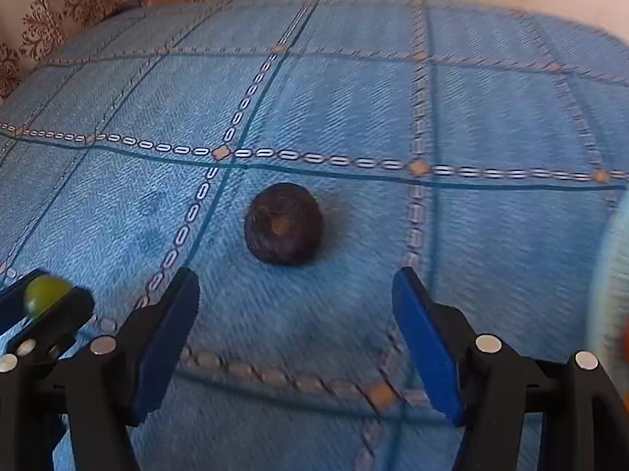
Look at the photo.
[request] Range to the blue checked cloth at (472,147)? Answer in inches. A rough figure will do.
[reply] approx. 8 inches
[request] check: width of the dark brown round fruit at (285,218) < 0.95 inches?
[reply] nope
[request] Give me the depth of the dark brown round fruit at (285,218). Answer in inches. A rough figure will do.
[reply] approx. 7 inches
